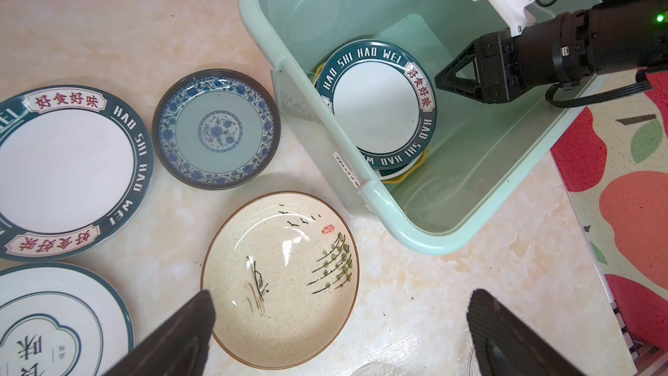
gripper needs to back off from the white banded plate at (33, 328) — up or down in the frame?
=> Up.
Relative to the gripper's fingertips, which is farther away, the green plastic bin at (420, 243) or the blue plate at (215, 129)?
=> The blue plate.
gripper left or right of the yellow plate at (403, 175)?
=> Left.
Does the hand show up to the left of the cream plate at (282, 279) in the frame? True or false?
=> False.
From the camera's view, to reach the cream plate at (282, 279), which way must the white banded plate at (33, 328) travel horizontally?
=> Right.
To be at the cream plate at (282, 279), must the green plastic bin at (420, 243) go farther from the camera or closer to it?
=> Farther.
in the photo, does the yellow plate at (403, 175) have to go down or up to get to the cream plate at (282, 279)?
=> Down.
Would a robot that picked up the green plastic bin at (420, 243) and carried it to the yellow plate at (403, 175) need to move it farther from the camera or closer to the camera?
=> Farther.
